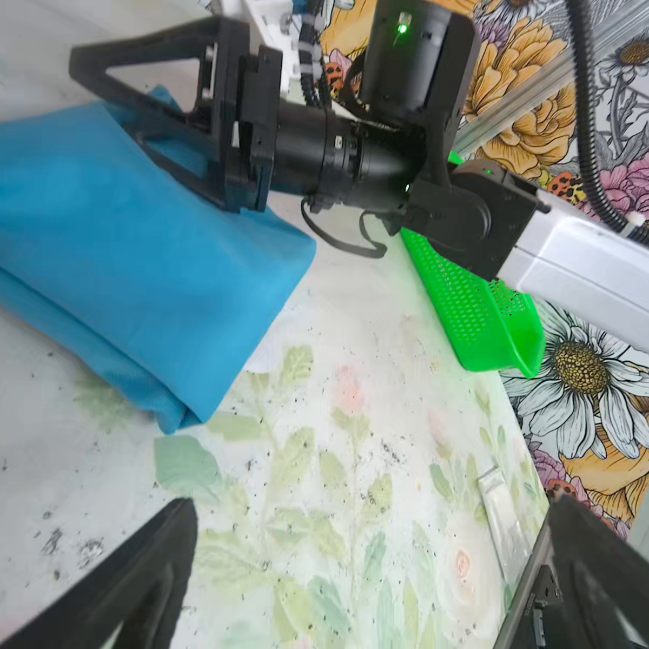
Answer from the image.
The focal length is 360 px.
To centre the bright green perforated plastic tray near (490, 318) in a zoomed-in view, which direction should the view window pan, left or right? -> right
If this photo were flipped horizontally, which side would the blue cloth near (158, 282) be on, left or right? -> right
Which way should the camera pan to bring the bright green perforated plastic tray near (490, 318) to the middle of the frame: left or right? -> right
